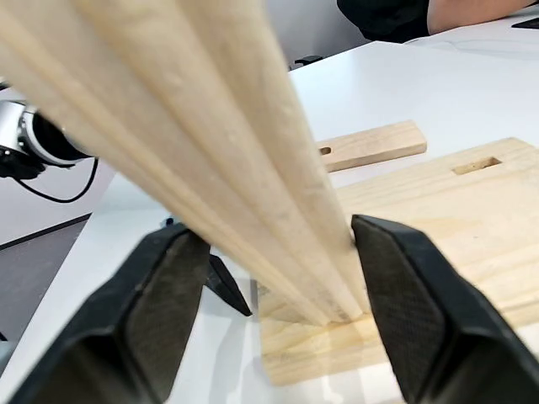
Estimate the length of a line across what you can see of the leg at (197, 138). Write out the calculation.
Real size ≈ 4.7 cm
Edge pixels: (152, 196), (275, 38)
Size in pixels = √((275 - 152)² + (196 - 38)²) = 200 px
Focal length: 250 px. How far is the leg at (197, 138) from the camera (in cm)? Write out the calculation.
Depth = focal length × real size / size in pixels = 250 × 4.7 / 200 = 5.9 cm
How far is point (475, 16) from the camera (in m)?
0.615
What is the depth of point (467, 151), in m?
0.213
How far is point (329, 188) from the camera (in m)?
0.082
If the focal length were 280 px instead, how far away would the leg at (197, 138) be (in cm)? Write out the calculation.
Depth = focal length × real size / size in pixels = 280 × 4.7 / 200 = 6.6 cm
